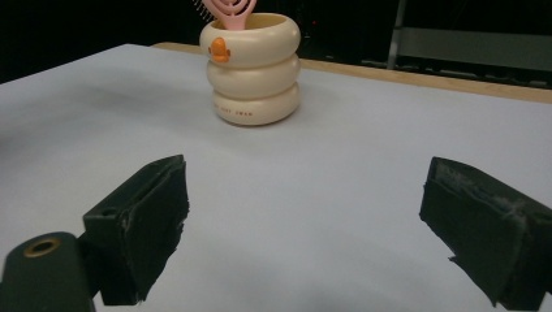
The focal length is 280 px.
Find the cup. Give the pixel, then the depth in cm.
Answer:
(254, 72), 27.2 cm

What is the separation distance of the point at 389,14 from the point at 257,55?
64.10 inches

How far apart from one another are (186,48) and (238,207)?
0.52 meters

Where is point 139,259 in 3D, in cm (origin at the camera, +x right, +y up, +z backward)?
(-3.2, -2.4, -6.6)

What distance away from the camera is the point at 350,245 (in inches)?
7.25

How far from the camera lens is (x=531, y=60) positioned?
1.31m

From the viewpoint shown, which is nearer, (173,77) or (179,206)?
(179,206)

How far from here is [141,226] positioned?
0.07 m

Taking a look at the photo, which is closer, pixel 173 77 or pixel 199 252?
pixel 199 252

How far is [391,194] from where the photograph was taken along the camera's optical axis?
217 millimetres

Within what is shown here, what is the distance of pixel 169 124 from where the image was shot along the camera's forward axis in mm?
325

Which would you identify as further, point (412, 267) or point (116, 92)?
point (116, 92)

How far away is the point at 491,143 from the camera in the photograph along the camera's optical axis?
0.853 feet

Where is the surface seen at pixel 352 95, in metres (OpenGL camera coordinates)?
(0.097, 0.076, -0.357)

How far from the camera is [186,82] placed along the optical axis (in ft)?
1.40

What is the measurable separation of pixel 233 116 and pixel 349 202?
154mm

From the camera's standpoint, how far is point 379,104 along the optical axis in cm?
33.4

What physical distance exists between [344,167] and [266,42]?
13.3 centimetres
